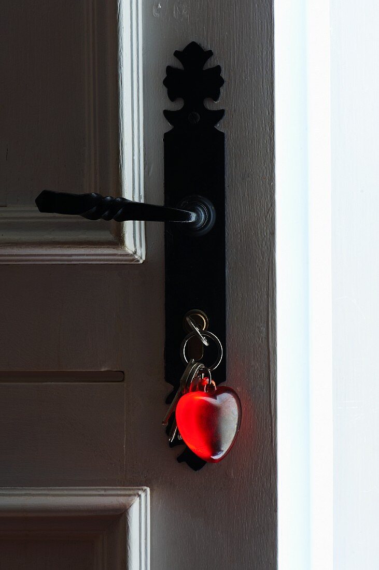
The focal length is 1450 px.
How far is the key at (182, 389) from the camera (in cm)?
98.4
